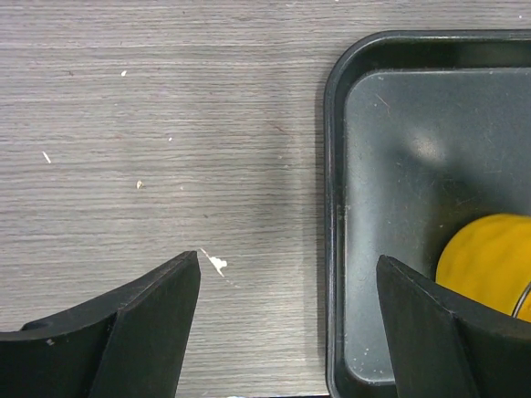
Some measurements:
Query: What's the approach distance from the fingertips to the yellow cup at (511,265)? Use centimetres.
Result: About 0.9 centimetres.
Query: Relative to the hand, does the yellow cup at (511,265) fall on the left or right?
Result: Pretty sure it's right.
